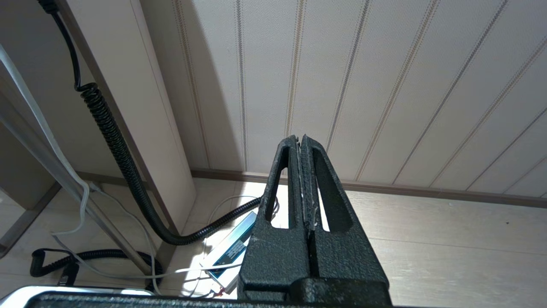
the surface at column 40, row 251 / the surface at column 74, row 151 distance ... 0.33 metres
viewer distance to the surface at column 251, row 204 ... 0.89 metres
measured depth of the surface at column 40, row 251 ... 0.66 metres
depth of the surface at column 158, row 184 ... 0.63 metres
